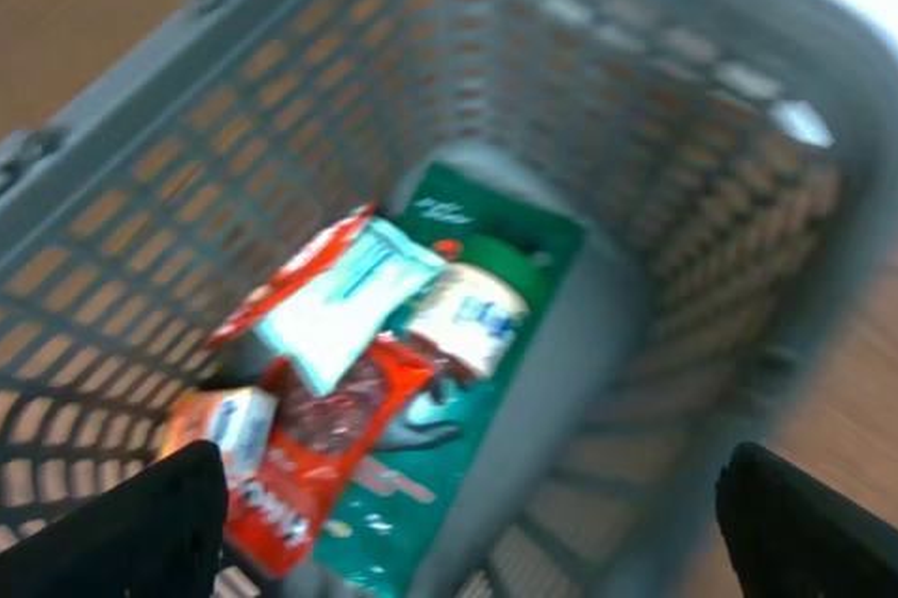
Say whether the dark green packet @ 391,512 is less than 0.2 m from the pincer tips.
No.
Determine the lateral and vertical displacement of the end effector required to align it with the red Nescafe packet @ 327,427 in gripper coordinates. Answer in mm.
96 mm to the left and 212 mm down.
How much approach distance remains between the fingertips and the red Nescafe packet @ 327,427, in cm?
25.1 cm.
